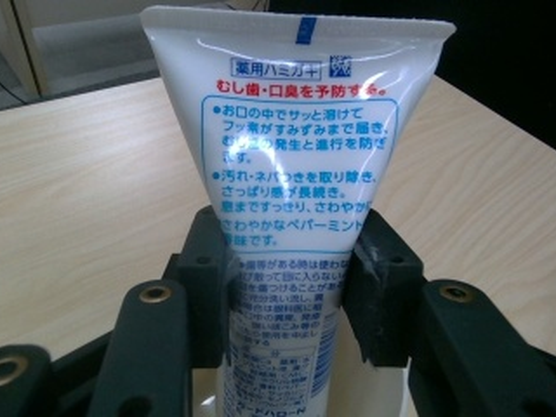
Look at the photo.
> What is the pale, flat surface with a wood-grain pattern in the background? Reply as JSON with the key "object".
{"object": "table"}
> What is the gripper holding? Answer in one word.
Toothpaste
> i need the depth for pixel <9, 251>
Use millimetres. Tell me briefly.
Looks like 216 millimetres.
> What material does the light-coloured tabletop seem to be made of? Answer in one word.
Wood
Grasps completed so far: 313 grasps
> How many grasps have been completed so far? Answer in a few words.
313 grasps
